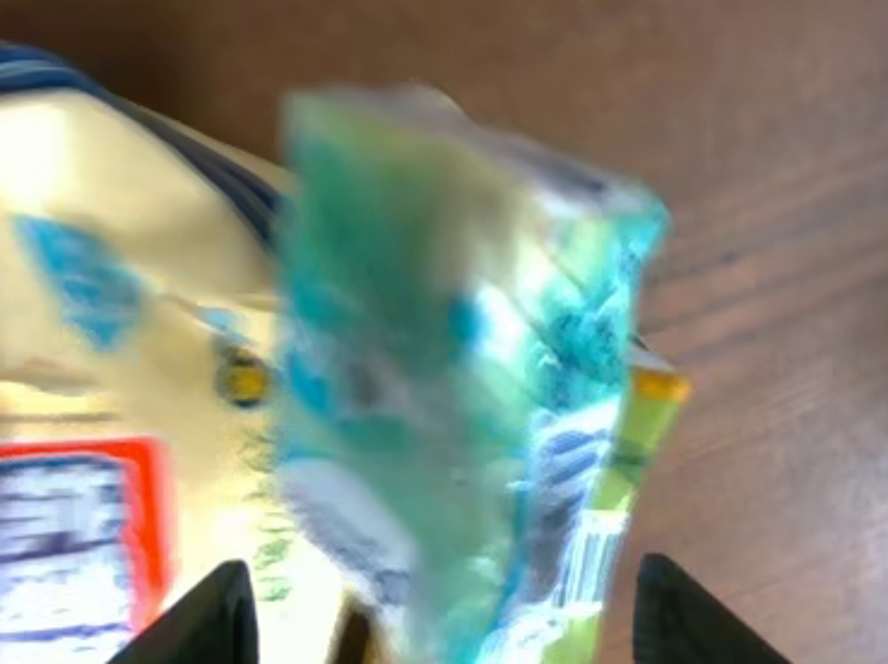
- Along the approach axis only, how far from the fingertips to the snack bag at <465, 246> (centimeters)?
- About 2.2 cm, forward only.
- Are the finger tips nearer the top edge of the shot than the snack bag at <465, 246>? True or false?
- False.
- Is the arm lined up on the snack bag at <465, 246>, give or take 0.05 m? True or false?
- True.
